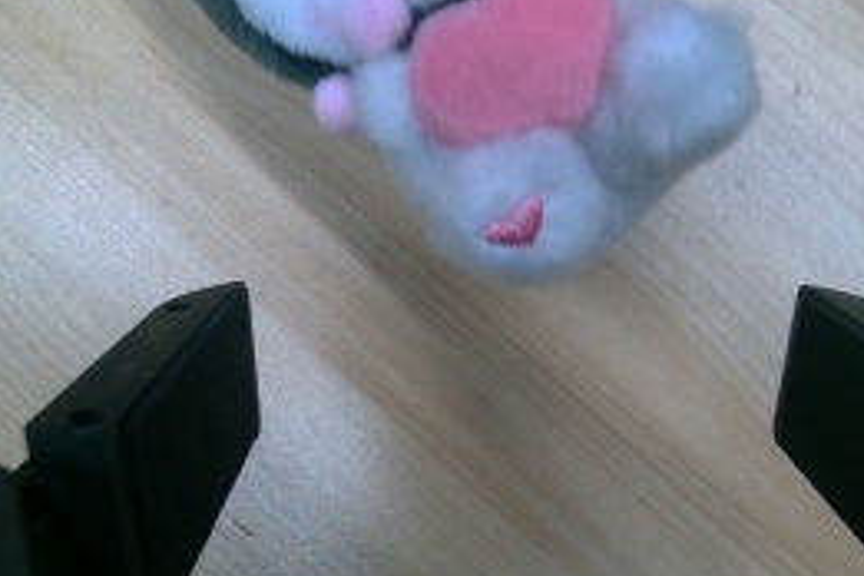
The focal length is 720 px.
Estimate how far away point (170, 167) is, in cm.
14.8
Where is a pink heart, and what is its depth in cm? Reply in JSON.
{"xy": [511, 44], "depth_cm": 9.5}
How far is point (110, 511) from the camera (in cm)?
6.5
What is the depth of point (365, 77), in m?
0.109
